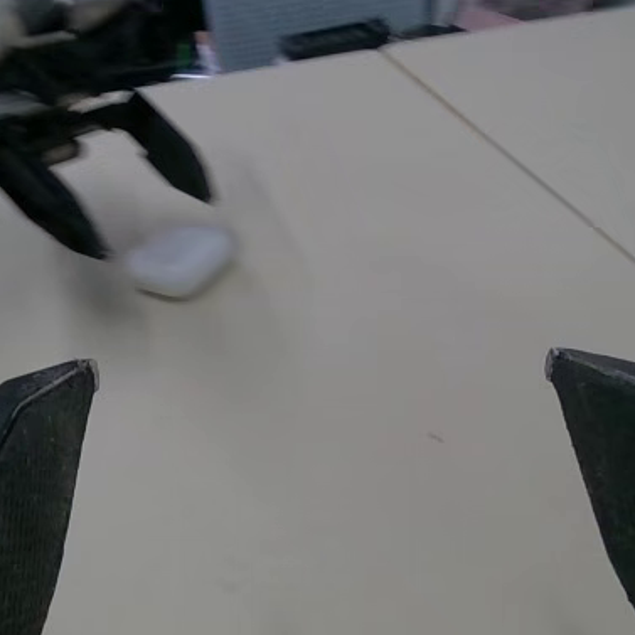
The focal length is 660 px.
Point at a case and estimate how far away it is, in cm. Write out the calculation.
Position in the image: (181, 258)
Edge pixels: (136, 288), (228, 232)
Apparent size = √((228 − 136)² + (288 − 232)²) = 108 px
Real size ≈ 6.1 cm
Depth = focal length × real size / apparent size = 660 × 6.1 / 108 = 37.3 cm
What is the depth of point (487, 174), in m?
0.42
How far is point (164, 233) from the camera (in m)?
0.38
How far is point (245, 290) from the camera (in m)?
0.34
